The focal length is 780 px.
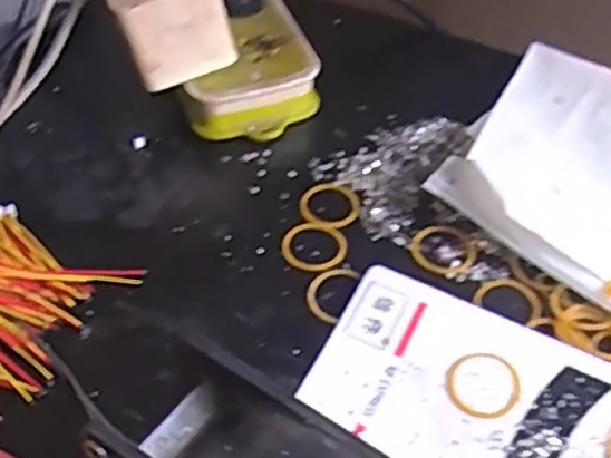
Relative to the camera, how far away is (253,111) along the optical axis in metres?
0.43

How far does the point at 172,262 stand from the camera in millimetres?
383

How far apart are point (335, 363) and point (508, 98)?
0.19m

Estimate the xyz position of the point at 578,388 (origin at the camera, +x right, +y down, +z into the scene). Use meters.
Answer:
(0.118, 0.069, 0.337)

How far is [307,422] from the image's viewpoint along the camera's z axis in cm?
20.4

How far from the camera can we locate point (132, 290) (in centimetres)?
37.2

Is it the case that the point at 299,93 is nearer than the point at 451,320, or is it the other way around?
the point at 451,320

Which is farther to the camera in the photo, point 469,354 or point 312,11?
point 312,11

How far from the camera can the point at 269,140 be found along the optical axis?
44.2cm

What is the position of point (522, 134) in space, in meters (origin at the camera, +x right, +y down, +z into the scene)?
(0.116, -0.051, 0.412)

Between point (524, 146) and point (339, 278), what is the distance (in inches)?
4.79

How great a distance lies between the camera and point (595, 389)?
1.103ft

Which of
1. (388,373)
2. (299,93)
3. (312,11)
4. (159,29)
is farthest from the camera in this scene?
(312,11)

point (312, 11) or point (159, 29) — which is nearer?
point (159, 29)

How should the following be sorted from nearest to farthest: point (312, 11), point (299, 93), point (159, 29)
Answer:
1. point (159, 29)
2. point (299, 93)
3. point (312, 11)

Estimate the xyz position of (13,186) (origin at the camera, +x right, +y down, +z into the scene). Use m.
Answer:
(-0.153, -0.022, 0.419)

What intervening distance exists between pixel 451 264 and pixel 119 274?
0.523ft

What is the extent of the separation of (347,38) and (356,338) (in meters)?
0.23

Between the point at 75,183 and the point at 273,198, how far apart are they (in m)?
0.10

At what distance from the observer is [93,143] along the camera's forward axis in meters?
0.42

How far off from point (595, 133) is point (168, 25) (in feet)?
0.78

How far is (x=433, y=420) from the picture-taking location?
1.082 feet

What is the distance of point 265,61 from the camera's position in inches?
17.19
